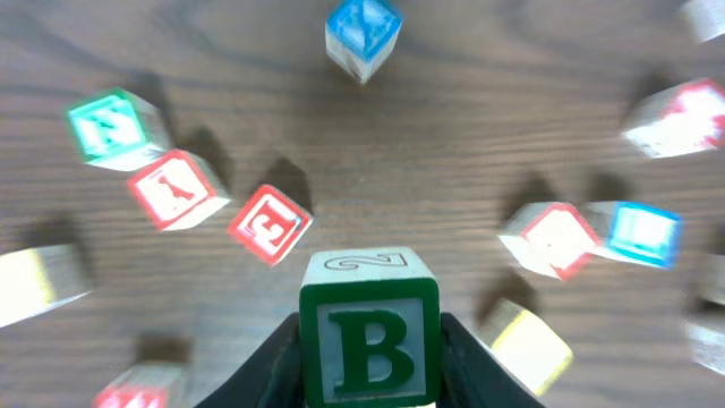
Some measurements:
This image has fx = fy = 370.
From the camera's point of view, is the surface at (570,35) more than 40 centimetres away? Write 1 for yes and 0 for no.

0

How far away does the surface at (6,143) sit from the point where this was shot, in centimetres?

20.1 centimetres or so.

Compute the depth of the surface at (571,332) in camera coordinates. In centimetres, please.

Approximately 22.5 centimetres.

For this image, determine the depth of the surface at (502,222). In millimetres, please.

The depth is 223 millimetres.

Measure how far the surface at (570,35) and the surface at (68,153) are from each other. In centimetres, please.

I'd say 30.8 centimetres.

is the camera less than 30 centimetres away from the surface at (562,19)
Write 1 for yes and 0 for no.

1

